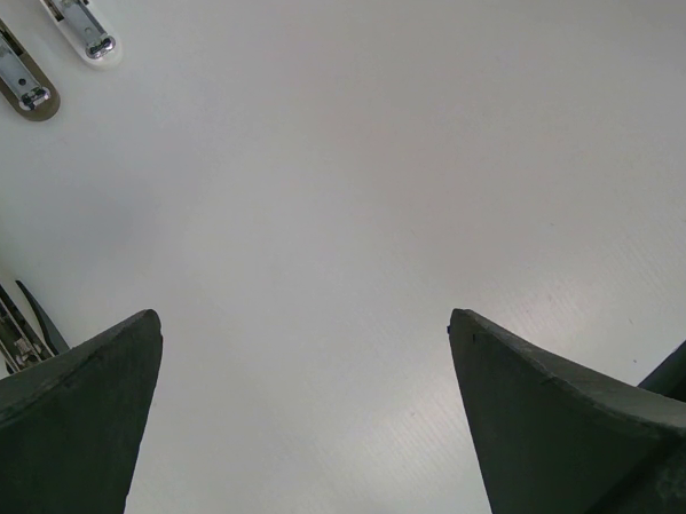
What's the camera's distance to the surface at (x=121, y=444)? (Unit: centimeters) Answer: 11.4 cm
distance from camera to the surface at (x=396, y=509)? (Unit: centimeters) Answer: 32.7 cm
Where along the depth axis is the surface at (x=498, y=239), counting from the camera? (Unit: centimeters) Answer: 36.3 cm
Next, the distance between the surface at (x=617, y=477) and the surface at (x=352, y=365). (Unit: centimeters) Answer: 26.4 cm
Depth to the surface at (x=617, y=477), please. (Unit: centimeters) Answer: 7.1 cm
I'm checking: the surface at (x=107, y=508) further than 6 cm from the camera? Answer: yes
